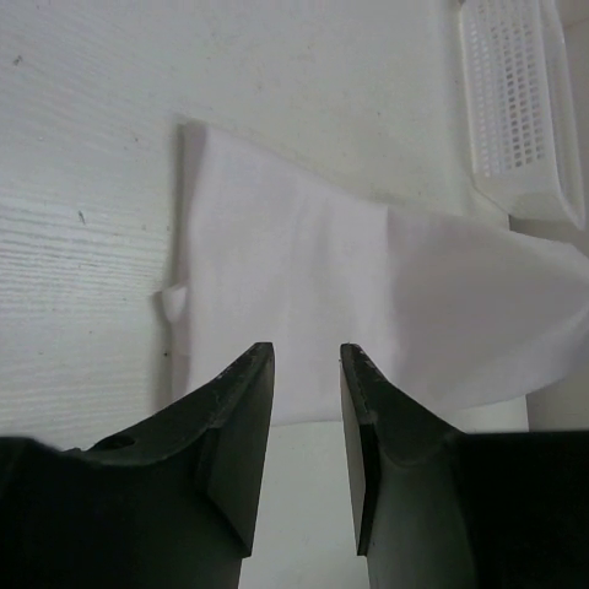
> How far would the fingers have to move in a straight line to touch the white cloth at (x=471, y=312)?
Around 25.2 cm, I'd say.
